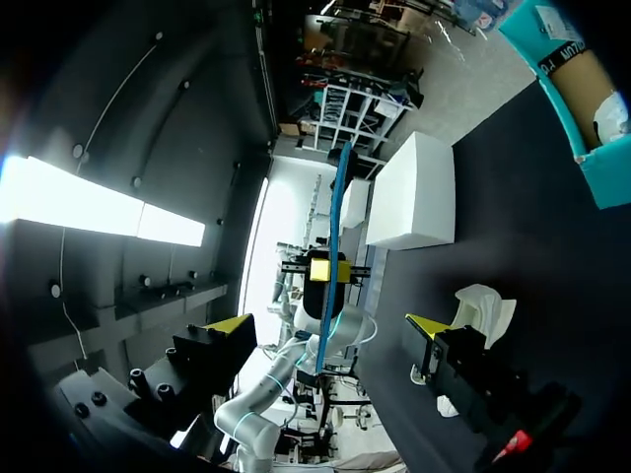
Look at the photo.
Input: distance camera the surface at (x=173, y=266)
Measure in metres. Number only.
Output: 2.761
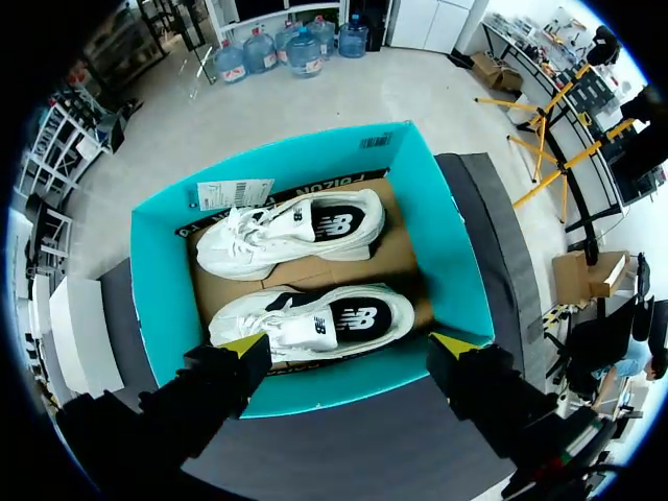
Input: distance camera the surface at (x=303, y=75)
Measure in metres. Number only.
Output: 1.344
